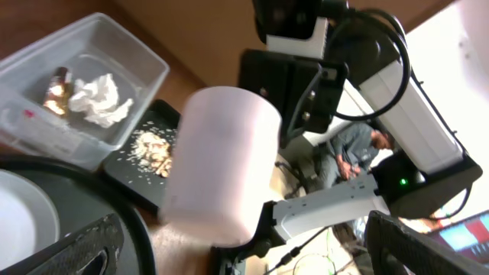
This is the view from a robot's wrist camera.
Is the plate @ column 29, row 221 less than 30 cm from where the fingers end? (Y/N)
N
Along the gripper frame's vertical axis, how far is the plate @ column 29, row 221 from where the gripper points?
down 18.1 cm
